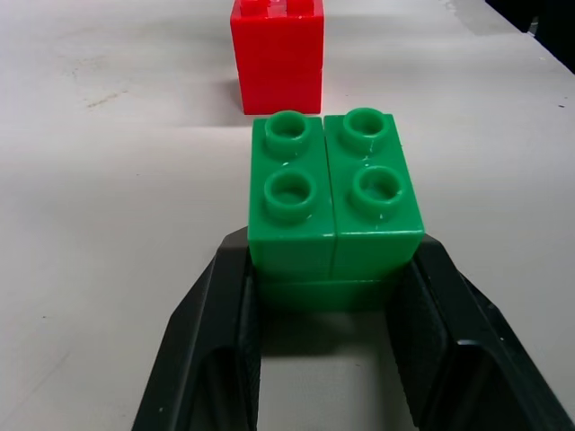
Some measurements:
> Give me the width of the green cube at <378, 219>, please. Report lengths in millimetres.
17 millimetres
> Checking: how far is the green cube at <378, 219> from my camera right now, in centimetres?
6.7 centimetres.
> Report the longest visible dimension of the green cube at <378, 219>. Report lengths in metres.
Around 0.038 metres, longest side.
